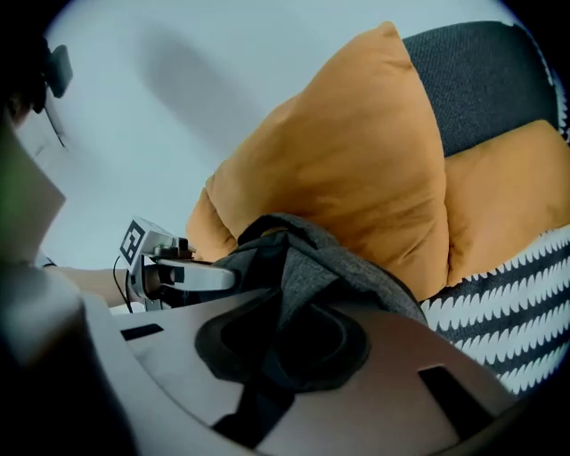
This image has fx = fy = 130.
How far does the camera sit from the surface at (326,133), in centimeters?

About 10.4 cm.

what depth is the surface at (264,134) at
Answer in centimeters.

Around 13.1 cm.

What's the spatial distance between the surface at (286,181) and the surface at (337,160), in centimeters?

Best guess: 5.8 cm.

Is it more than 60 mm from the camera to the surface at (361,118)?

Yes.

